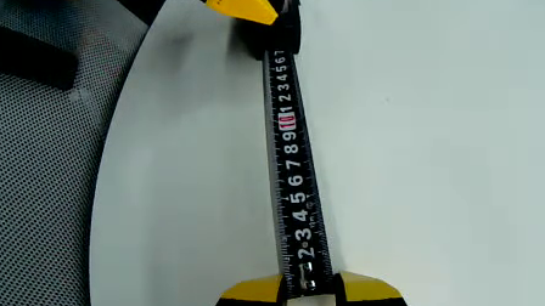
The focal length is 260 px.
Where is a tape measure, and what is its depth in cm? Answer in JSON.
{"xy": [303, 250], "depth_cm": 12.1}
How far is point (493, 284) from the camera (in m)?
0.109
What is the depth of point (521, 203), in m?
0.129
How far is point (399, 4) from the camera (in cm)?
23.3
